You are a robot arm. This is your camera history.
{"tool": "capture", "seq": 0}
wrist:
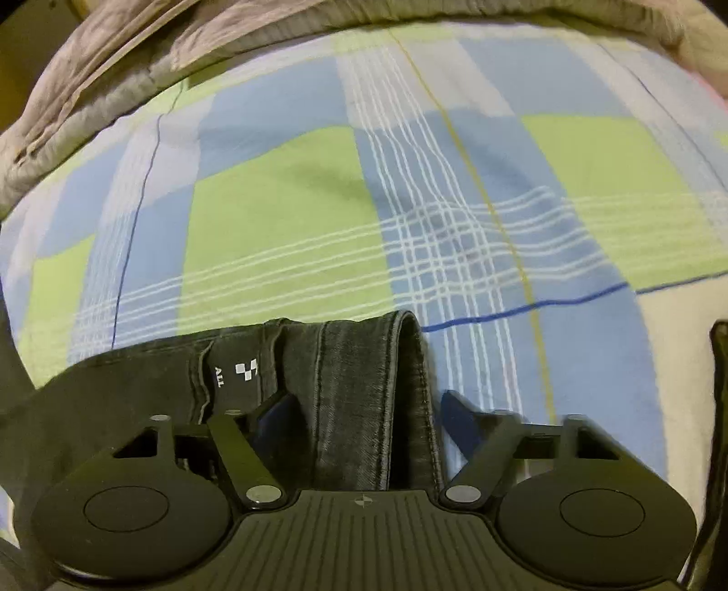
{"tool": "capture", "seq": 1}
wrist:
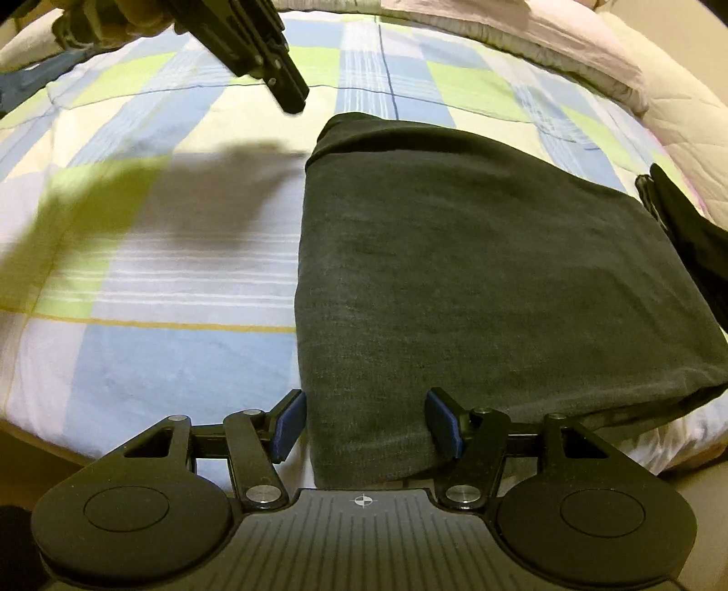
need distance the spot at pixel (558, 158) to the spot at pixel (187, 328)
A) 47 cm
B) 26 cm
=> A
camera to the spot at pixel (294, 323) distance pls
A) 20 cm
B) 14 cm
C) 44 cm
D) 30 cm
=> A
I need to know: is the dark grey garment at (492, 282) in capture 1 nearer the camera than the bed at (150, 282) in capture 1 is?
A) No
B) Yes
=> B
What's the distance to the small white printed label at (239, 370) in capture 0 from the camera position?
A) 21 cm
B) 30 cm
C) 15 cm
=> C
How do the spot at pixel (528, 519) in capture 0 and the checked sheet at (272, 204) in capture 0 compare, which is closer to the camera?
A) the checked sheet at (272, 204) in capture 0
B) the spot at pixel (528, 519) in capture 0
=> B
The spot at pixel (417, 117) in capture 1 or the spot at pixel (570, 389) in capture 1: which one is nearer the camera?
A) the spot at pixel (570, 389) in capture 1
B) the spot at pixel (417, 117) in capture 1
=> A
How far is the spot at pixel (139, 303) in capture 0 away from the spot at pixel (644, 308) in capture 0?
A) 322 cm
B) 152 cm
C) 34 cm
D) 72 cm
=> C
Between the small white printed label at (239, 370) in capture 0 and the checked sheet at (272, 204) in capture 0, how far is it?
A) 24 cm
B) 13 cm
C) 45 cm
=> B
